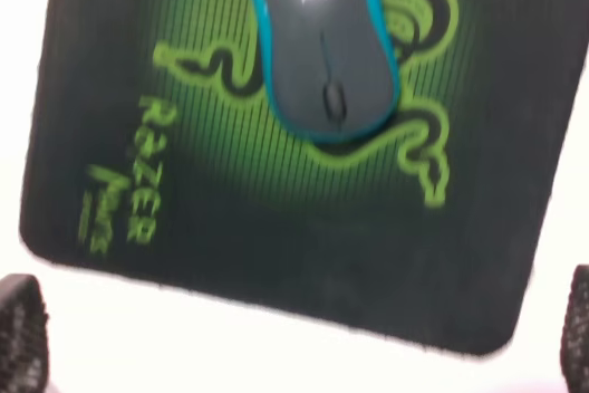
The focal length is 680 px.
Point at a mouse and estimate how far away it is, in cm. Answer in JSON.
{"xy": [329, 63], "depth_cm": 28.1}
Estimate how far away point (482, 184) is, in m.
0.319
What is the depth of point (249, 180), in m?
0.325
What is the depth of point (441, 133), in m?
0.317
